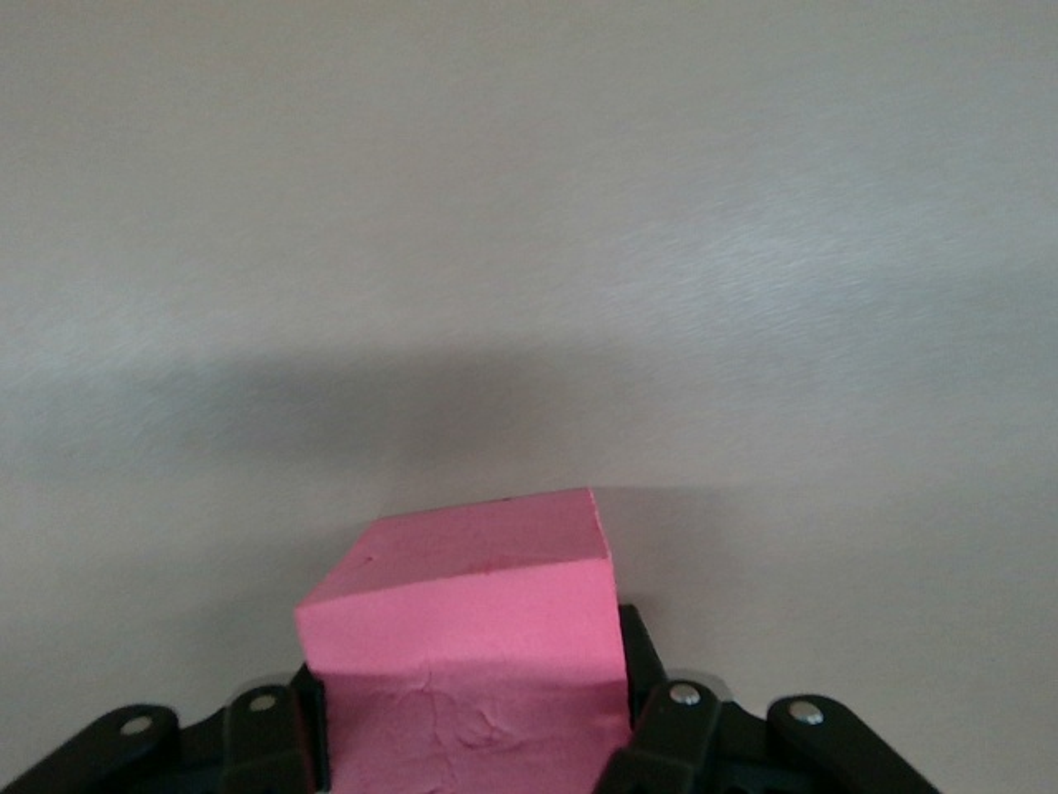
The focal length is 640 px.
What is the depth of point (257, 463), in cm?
17.1
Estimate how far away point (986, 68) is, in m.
0.16
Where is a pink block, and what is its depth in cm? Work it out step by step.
Pixel: (460, 637)
Edge pixels: (323, 678), (619, 636)
Apparent size = sqrt((619 - 323)**2 + (678 - 636)**2) = 299 px
Real size ~ 5.7 cm
Depth = focal length * real size / apparent size = 640 * 5.7 / 299 = 12.2 cm
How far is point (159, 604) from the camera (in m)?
0.17
